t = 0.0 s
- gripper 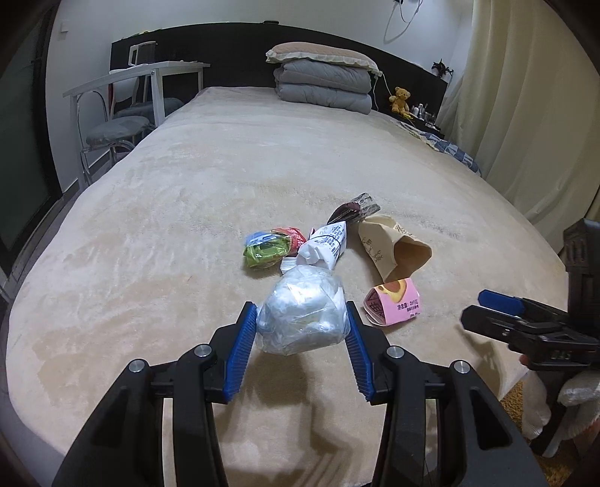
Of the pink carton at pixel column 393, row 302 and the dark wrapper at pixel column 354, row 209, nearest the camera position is the pink carton.
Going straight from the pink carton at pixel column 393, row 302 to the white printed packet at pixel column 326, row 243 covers 86 mm.
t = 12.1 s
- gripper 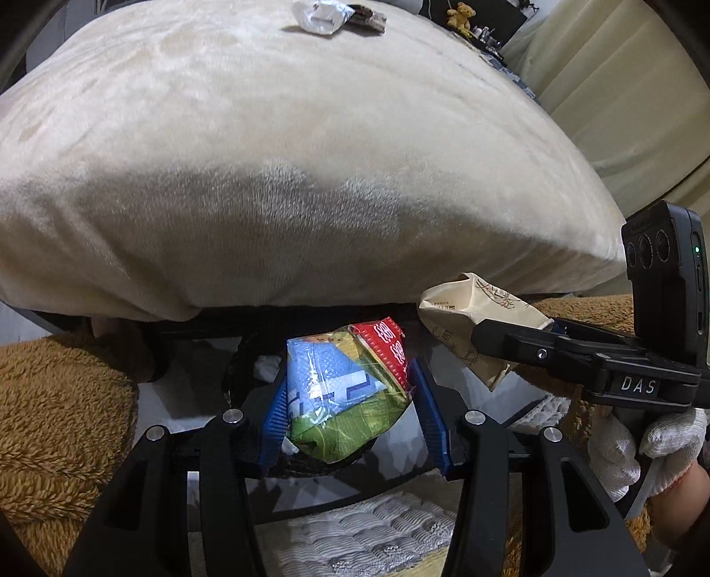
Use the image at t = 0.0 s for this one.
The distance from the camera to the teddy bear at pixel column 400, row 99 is 1576 mm.
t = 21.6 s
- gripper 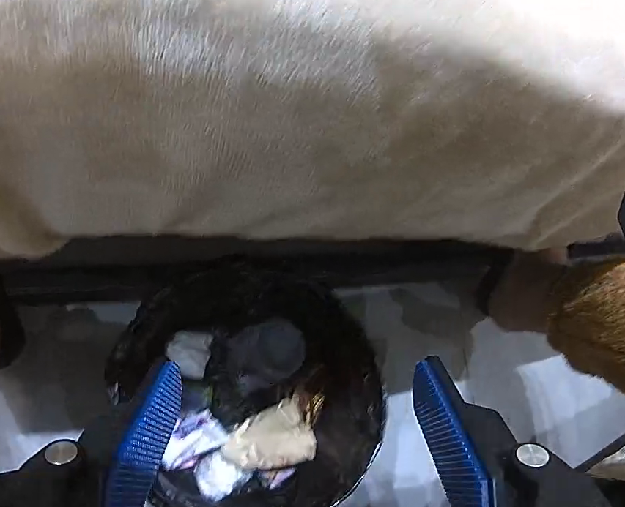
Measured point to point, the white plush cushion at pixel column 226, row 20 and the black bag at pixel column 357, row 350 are 347 mm apart.
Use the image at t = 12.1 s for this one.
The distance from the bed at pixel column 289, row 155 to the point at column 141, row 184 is 66 mm.
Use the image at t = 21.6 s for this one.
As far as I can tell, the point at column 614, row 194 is 256 mm from the camera.
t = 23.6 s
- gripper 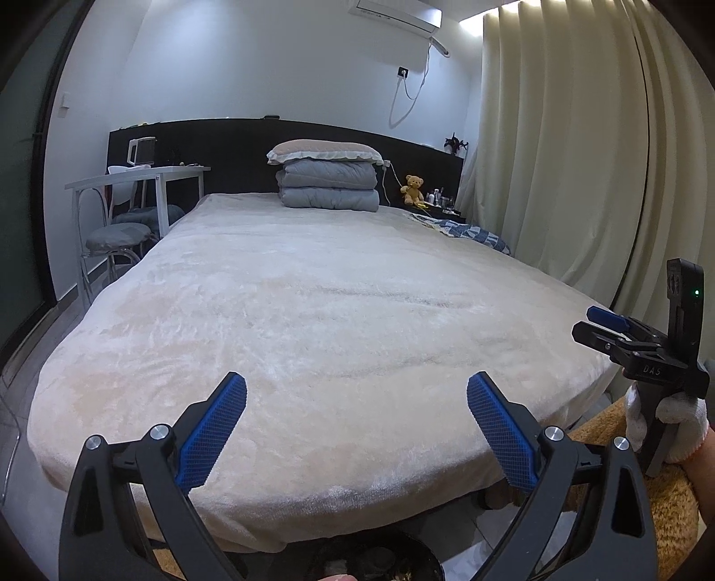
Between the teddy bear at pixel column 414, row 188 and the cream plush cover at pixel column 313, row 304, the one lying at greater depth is the teddy bear.
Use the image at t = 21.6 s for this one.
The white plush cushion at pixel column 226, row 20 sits 112 mm from the camera.
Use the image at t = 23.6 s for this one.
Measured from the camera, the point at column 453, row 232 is 1477 mm away.
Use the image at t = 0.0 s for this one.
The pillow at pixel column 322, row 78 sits 1094 mm from the camera.
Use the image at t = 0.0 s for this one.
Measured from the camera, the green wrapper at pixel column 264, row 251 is 220 mm away.
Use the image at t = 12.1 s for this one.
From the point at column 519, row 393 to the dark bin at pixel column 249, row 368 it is 779 mm.
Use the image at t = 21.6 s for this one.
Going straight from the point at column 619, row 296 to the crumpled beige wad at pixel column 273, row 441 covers 366 mm.
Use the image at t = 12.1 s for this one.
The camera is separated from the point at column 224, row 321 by 428 mm.
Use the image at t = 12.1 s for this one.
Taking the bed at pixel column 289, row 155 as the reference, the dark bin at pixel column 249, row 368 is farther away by 288 mm.
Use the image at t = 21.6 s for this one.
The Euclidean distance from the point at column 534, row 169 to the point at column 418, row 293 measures 416 mm.
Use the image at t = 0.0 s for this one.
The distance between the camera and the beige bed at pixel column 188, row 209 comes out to 262 mm.
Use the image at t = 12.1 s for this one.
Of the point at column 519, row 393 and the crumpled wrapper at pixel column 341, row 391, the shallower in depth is the crumpled wrapper at pixel column 341, row 391.
